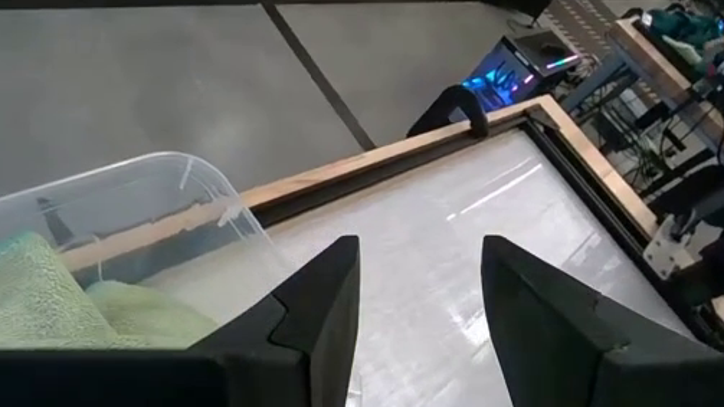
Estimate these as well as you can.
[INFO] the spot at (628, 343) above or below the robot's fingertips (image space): below
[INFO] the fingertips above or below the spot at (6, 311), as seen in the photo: above
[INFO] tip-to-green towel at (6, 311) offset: 0.185 metres to the left; 0.075 metres down; 0.082 metres forward
